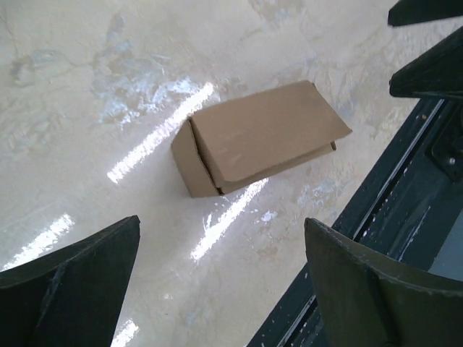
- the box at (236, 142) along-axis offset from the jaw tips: 7 centimetres
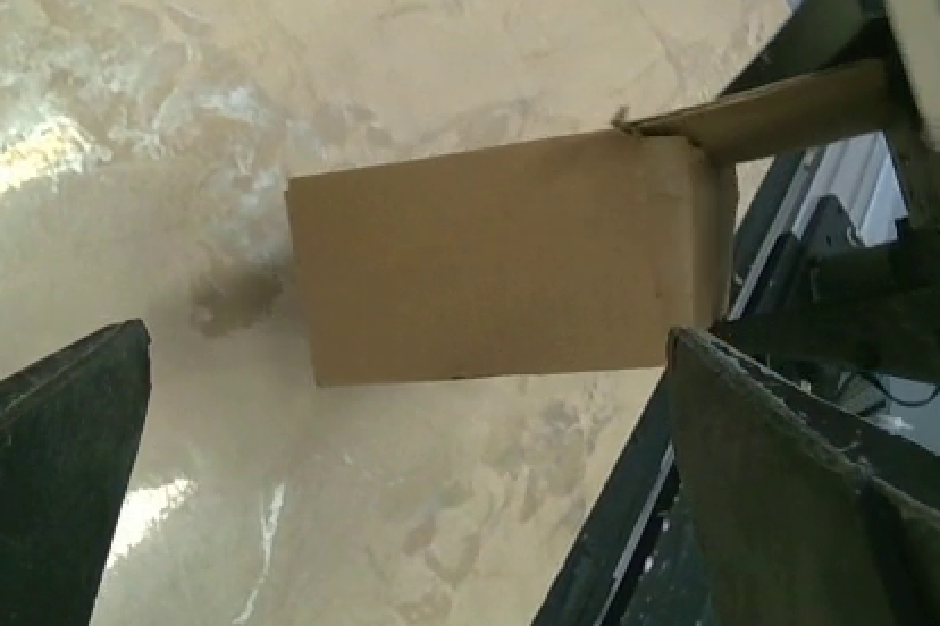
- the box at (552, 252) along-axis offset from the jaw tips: 6 centimetres
